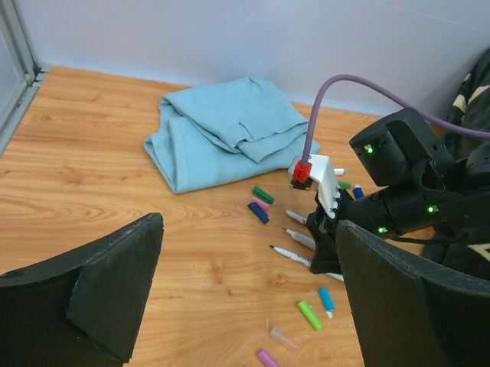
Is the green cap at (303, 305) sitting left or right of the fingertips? My answer: right.
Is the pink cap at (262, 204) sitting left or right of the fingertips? My answer: right.
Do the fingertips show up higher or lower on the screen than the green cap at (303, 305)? The fingertips are higher in the photo.
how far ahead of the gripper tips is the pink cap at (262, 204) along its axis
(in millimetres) 214 millimetres from the fingertips.
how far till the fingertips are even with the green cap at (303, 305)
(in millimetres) Roughly 57 millimetres.
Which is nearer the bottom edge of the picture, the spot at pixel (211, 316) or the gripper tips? The spot at pixel (211, 316) is closer to the bottom edge than the gripper tips.
